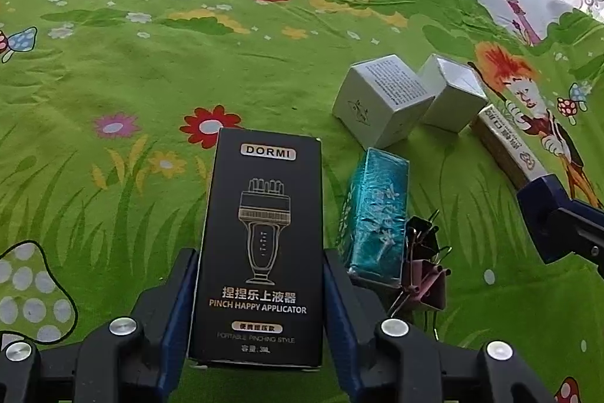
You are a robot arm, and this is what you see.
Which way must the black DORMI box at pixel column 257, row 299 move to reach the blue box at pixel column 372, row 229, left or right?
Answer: right
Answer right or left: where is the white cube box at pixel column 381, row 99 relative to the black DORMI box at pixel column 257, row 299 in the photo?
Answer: right
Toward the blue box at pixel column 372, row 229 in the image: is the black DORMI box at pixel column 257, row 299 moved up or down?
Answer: up
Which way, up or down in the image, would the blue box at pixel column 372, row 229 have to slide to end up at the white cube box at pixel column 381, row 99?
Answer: up
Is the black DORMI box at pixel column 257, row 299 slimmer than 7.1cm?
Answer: yes
